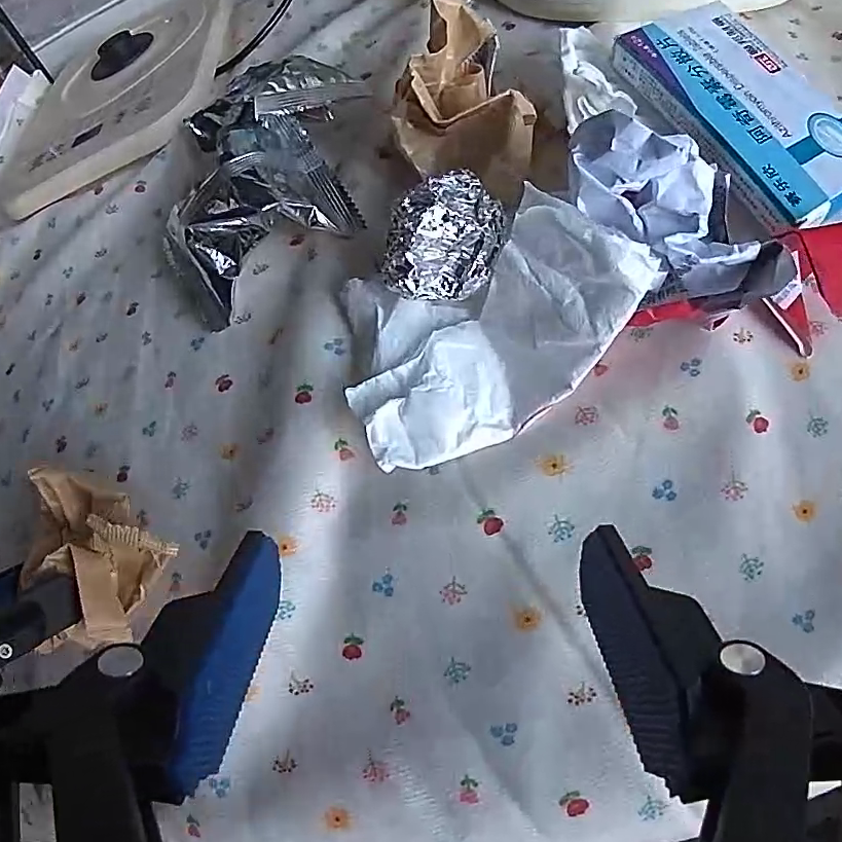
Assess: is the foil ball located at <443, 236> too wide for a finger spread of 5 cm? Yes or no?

No.

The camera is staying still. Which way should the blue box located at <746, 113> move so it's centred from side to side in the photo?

Left.

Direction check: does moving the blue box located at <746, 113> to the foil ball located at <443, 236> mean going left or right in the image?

Left.

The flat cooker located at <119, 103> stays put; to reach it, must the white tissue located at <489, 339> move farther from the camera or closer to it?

Farther.

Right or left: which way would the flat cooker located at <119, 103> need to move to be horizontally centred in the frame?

Right.

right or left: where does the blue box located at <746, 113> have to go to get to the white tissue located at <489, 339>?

Left.

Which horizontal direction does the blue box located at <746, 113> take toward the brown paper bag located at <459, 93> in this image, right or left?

Left.

